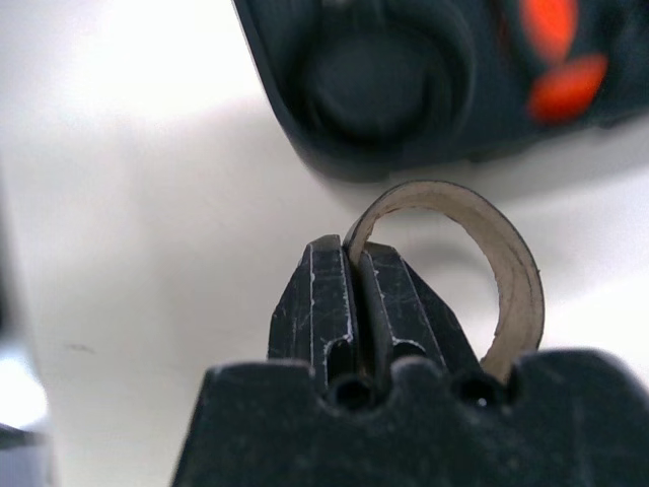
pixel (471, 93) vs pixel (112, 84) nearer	Pixel (471, 93).
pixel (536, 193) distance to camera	12.1cm.
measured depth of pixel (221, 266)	13.2cm.
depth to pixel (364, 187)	12.9cm.
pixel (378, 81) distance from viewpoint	11.5cm.
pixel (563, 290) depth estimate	11.3cm.
